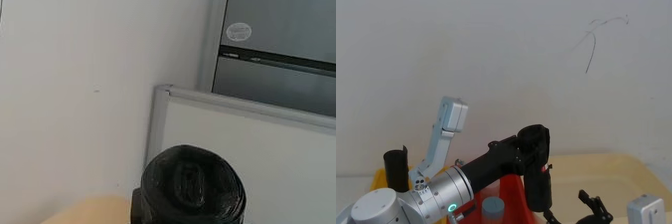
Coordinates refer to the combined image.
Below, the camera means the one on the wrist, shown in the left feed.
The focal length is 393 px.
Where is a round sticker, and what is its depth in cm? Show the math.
Pixel: (239, 32)
Edge pixels: (225, 31), (250, 31)
Span in the image = 250 − 225 = 25 px
True span ≈ 6.9 cm
Depth = focal length × true span / span in the image = 393 × 6.9 / 25 = 108.5 cm
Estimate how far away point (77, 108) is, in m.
0.591
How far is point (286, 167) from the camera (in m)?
0.782
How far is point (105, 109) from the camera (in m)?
0.661
